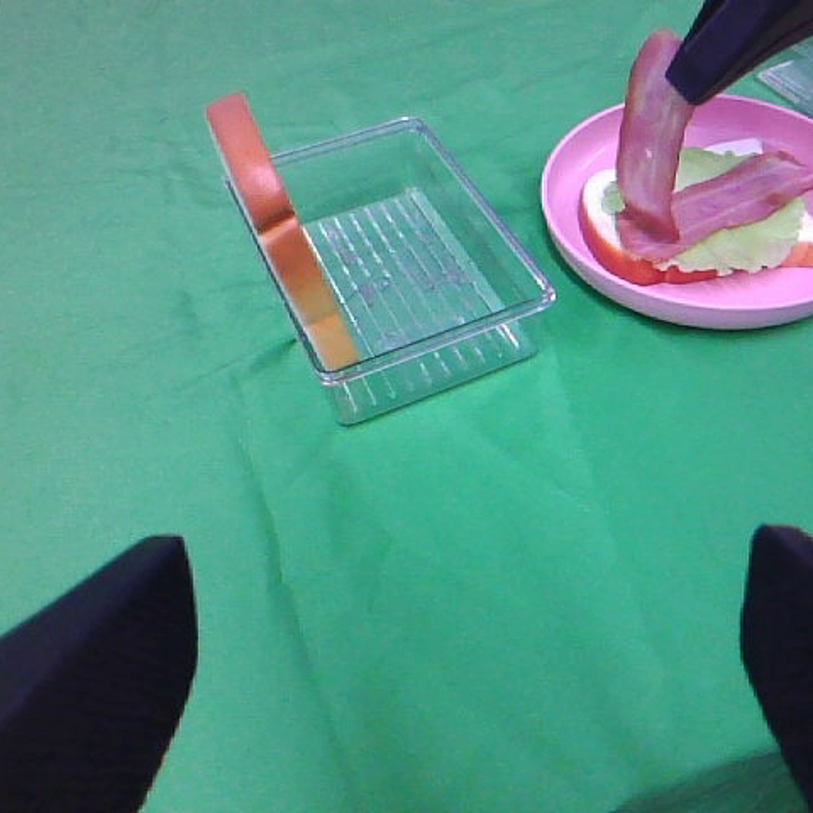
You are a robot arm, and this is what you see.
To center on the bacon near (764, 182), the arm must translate right.
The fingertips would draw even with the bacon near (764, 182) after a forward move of 0.408 metres.
